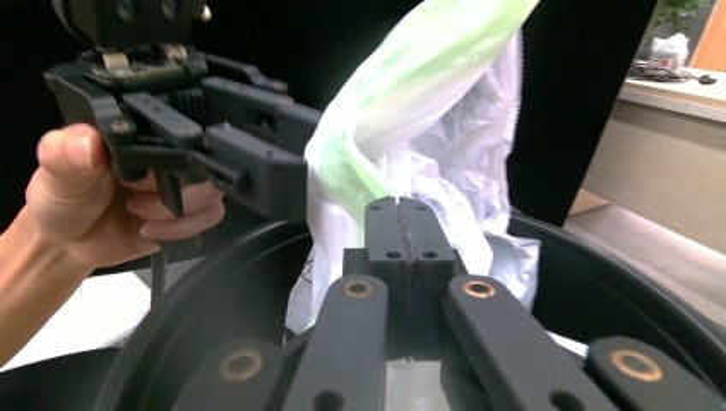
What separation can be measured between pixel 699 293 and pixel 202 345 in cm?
191.7

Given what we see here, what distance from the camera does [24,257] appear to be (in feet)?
0.707

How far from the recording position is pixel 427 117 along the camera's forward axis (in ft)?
0.534

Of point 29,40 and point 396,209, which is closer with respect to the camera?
point 396,209

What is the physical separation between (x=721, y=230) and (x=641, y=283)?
1547 millimetres

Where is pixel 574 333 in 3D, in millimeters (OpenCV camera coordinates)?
(130, 78, 225)

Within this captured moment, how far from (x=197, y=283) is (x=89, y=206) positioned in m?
0.068

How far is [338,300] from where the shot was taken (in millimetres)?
69

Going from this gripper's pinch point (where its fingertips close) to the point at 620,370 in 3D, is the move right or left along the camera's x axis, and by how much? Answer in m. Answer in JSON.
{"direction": "right", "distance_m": 0.029}

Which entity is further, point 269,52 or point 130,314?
point 130,314

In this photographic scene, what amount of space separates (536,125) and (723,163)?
0.592 m

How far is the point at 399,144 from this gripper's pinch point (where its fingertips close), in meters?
0.065

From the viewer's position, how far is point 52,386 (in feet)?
1.117

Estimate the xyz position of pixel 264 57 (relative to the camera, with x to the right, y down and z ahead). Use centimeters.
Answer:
(-26.4, -40.5, 101.2)

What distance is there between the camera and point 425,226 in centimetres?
9.6

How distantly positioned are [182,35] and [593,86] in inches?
55.69

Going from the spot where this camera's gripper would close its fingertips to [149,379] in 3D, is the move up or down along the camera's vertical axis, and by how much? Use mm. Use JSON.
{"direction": "down", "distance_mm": 64}

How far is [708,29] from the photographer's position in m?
3.322

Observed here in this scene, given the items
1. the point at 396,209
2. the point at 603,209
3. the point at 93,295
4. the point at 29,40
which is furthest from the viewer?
the point at 603,209

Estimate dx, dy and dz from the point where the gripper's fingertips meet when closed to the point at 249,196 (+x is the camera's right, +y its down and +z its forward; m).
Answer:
(-0.051, -0.012, 0.027)

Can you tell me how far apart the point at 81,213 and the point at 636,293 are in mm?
291

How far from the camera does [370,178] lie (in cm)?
14.0

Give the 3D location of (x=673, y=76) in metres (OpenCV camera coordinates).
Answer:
(1.265, -0.523, 1.492)

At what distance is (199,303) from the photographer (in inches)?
7.40

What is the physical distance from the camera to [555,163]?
57.10 inches

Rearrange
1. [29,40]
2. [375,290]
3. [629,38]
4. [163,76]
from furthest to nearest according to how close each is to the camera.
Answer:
[629,38] > [29,40] > [163,76] > [375,290]

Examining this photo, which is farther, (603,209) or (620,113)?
(603,209)
